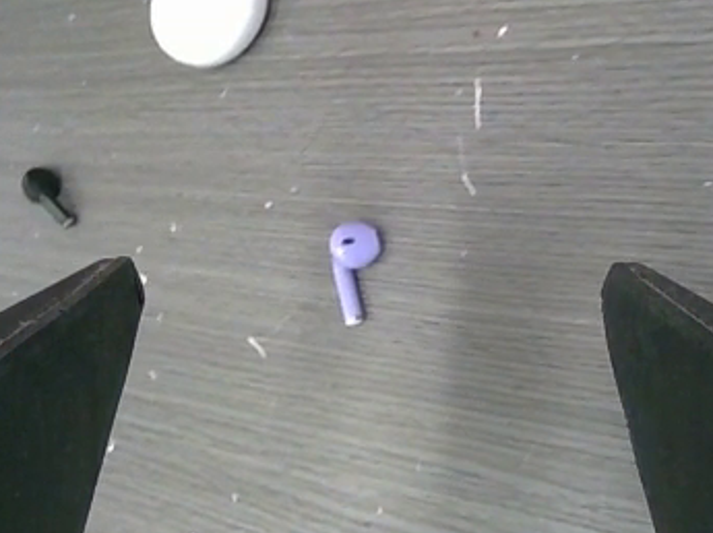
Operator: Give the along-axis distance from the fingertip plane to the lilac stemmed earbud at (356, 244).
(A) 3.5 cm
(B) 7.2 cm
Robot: B
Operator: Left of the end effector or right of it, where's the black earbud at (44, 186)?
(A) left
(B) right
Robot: A
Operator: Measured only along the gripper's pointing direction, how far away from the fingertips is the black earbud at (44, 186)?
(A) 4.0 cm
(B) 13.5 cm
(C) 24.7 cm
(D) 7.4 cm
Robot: B
